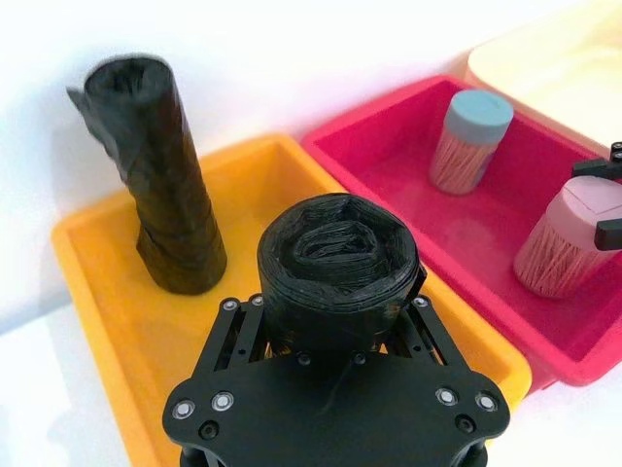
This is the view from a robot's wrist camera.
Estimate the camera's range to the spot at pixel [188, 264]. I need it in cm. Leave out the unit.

26.4

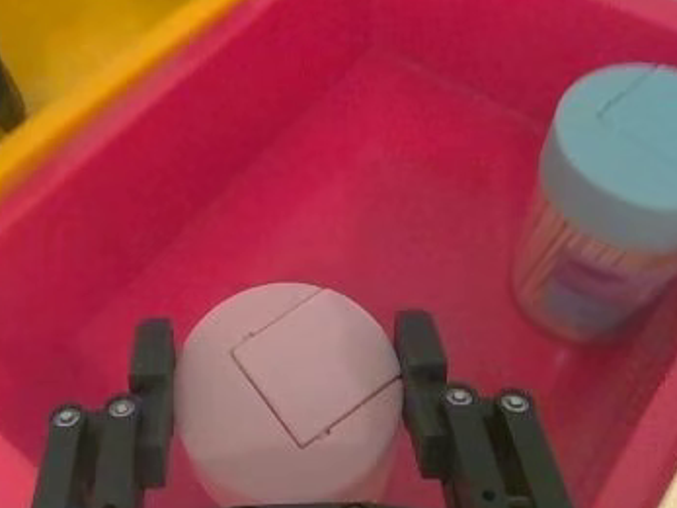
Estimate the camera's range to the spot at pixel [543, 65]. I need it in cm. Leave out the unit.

28.8

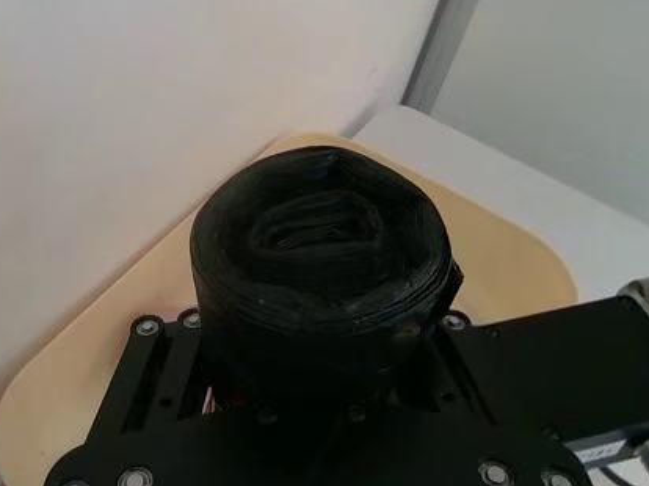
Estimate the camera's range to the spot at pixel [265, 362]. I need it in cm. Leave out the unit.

12.8

